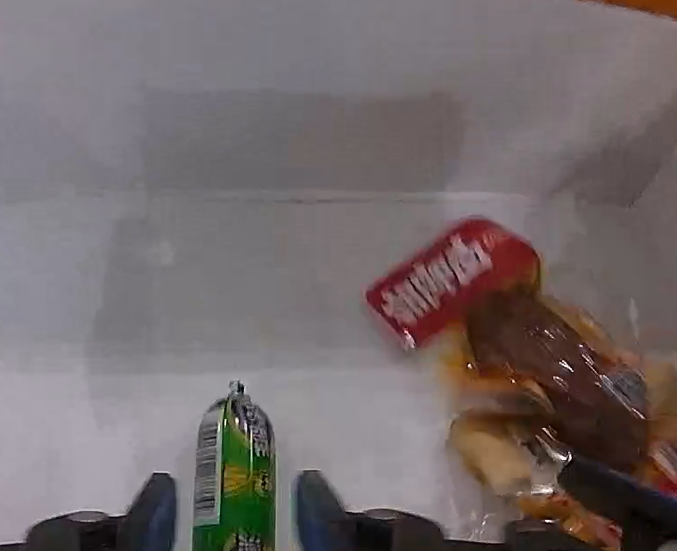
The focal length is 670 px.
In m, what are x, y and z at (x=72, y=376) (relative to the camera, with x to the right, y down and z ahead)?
(-0.089, 0.033, 0.208)

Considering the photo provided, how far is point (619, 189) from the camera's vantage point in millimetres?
261

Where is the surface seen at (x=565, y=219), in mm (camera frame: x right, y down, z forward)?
(94, -24, 263)

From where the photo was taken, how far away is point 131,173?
228 millimetres

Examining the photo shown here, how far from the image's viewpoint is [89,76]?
186 mm

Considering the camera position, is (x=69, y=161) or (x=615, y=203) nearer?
(x=69, y=161)

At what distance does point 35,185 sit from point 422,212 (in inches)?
5.73

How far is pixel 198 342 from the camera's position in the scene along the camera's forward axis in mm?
220

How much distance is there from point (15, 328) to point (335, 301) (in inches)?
4.46

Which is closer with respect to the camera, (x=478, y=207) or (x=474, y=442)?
(x=474, y=442)

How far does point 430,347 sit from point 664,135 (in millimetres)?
123

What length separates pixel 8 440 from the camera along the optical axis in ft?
0.637

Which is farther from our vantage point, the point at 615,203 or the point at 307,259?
the point at 615,203

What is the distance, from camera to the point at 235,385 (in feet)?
0.681

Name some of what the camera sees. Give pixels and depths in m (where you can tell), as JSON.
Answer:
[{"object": "green plastic-wrapped sausage stick", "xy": [234, 542], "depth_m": 0.150}, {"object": "red header", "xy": [458, 278]}]

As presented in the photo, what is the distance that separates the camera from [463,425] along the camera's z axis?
207 mm

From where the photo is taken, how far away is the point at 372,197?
0.253m

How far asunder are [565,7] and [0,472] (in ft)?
0.749
